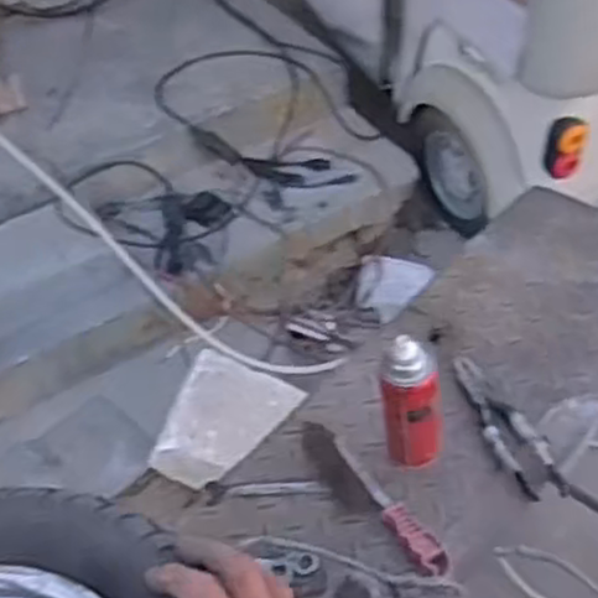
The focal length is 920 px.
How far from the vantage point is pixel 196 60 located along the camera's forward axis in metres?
2.348

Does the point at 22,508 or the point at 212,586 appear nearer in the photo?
the point at 212,586

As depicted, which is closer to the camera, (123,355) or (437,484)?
(437,484)

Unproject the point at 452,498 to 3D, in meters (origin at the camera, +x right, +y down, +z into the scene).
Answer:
(0.169, 0.218, 1.016)

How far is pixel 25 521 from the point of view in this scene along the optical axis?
63.0cm

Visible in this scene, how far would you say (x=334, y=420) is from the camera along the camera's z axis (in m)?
1.078

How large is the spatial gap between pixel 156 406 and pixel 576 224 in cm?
95.4

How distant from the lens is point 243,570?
57.0 centimetres

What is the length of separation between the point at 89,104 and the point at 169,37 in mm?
335

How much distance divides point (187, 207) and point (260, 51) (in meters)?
0.522

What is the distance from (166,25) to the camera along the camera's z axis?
245.6cm

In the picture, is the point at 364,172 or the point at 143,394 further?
the point at 364,172

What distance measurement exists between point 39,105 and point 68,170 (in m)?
0.320

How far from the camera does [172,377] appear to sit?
1.898 m

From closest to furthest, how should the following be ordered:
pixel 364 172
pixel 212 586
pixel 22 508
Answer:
pixel 212 586 → pixel 22 508 → pixel 364 172

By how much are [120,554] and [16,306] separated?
1.408 metres

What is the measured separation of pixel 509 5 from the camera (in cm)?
175.9

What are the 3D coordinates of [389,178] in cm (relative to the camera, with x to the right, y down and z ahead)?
(21.9, -29.1, 222.3)

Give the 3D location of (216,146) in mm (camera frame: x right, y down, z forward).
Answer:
(-196, -361, 2187)

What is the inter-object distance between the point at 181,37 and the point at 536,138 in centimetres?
101.2

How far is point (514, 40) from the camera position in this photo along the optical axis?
70.34 inches

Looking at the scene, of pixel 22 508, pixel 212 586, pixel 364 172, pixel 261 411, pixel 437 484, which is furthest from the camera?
pixel 364 172

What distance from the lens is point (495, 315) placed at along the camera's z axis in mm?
1179
